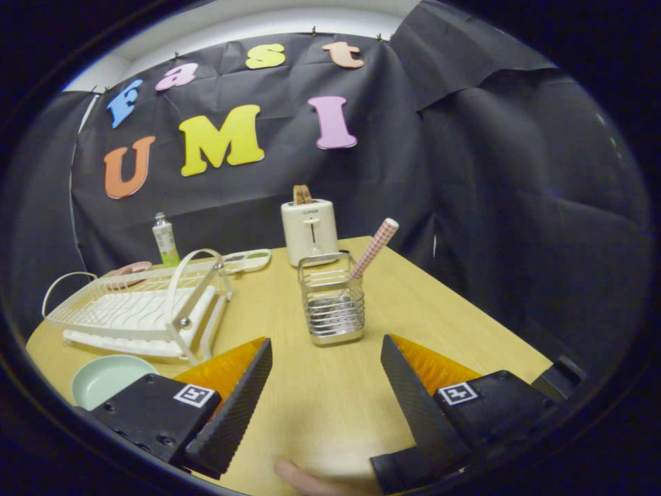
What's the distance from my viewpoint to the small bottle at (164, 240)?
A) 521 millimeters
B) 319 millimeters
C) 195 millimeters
A) 521 millimeters
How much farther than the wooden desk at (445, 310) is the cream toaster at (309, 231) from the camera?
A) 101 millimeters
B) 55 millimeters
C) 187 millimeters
C) 187 millimeters
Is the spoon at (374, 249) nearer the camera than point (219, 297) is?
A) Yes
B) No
A) Yes
